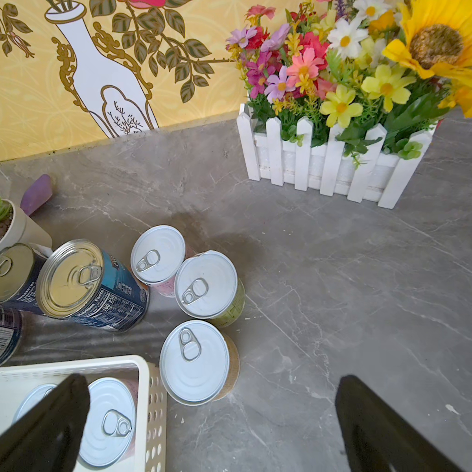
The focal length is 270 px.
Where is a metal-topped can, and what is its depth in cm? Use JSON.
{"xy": [90, 290], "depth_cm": 28.6}
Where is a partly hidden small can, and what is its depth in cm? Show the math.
Pixel: (211, 294)
Opposite edges: (179, 305), (239, 278)
Apparent size = sqrt((239 - 179)**2 + (305 - 278)**2) = 66 px
True size ~ 7.4 cm
Distance = focal length * true size / apparent size = 270 * 7.4 / 66 = 30.3 cm
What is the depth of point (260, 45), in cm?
27.6
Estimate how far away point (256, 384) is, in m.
0.306
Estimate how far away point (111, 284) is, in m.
0.302
